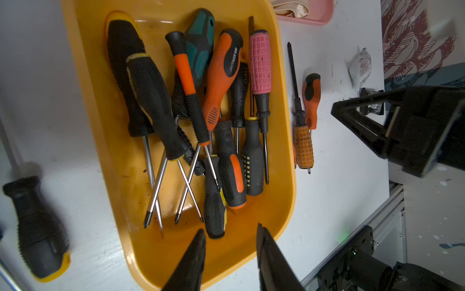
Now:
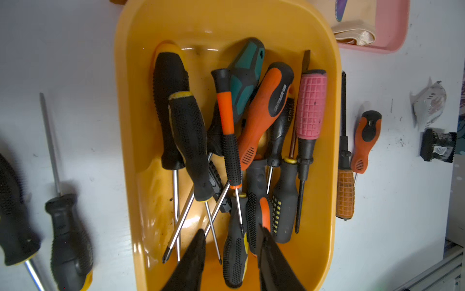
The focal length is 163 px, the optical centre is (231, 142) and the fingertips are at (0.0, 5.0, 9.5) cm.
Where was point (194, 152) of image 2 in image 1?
[159, 111]
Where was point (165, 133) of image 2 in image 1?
[128, 101]
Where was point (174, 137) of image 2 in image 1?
[137, 98]
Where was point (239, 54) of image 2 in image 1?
[191, 23]
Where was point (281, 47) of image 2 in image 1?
[229, 17]
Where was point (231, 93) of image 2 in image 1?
[188, 56]
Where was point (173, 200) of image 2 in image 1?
[147, 168]
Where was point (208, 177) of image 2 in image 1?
[177, 137]
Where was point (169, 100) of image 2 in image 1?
[127, 62]
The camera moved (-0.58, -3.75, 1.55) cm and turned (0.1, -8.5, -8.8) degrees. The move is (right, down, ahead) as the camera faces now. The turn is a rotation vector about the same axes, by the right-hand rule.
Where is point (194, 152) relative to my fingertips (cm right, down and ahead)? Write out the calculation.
In image 1: (159, 111)
Lens distortion: small
Corrected for the turn = (159, 111) rotated by (-0.1, 8.5, 8.8) degrees = (191, 104)
Parallax in y = 104 - 152 = -48 px
Pixels from centre = 104 - 142 = -38 px
Depth = (focal length * move down - pixels from centre * move ahead) / parallax = (163 * (-3.75) - (-38) * 1.55) / (-48) = (-611.25 - (-58.9)) / (-48) = -552.35 / (-48) = 11.5 cm
Right of the camera = (x - centre x) * depth / focal length = (194 - 231) * 11.5 / 163 = -2.6 cm
Down from the camera = (y - centre y) * depth / focal length = (152 - 142) * 11.5 / 163 = 0.7 cm
From the fingertips = (right, down, depth) - fingertips = (-2.6, 0.7, 11.5) - (0.0, 5.0, 9.5) = (-2.6, -4.3, 2.0) cm
Between the fingers? no
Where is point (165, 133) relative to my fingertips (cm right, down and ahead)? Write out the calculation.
In image 1: (128, 101)
Lens distortion: small
Corrected for the turn = (128, 101) rotated by (-0.1, 8.5, 8.8) degrees = (166, 92)
Parallax in y = 92 - 133 = -41 px
Pixels from centre = 92 - 142 = -50 px
Depth = (focal length * move down - pixels from centre * move ahead) / parallax = (163 * (-3.75) - (-50) * 1.55) / (-41) = (-611.25 - (-77.5)) / (-41) = -533.75 / (-41) = 13.0 cm
Right of the camera = (x - centre x) * depth / focal length = (165 - 231) * 13.0 / 163 = -5.3 cm
Down from the camera = (y - centre y) * depth / focal length = (133 - 142) * 13.0 / 163 = -0.7 cm
From the fingertips = (right, down, depth) - fingertips = (-5.3, -0.7, 13.0) - (0.0, 5.0, 9.5) = (-5.3, -5.7, 3.5) cm
Between the fingers? no
